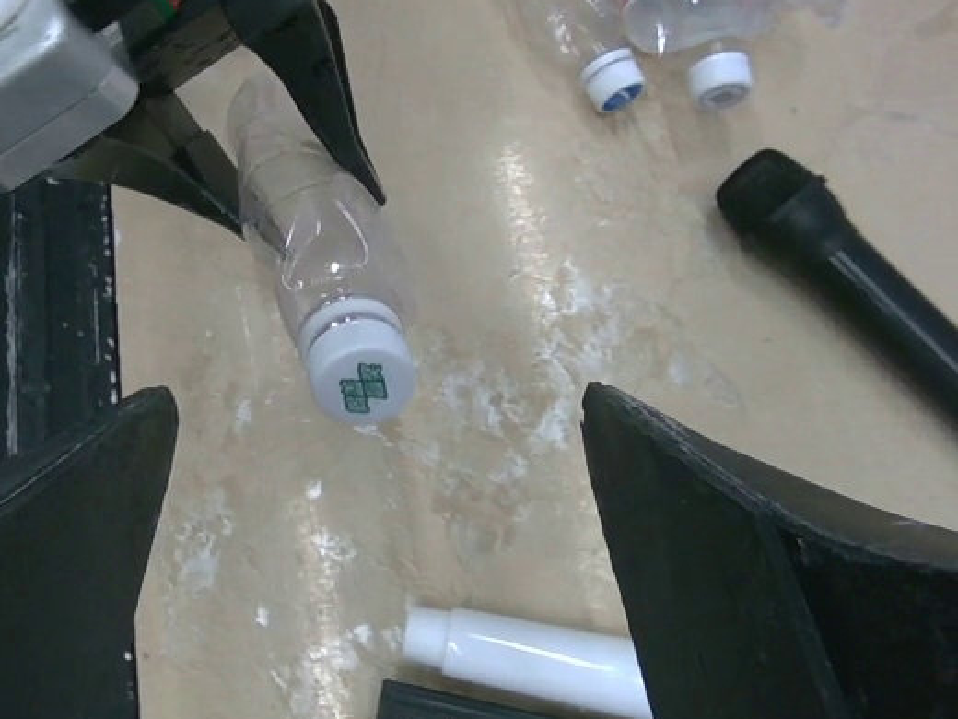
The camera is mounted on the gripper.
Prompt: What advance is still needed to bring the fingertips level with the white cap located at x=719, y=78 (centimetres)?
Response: 24.9

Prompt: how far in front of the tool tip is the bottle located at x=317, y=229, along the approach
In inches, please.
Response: 3.3

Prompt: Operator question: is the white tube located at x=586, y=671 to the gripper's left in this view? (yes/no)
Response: no

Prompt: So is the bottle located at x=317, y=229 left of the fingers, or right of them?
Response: left

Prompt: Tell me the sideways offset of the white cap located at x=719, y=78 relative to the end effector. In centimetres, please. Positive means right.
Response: 17.4

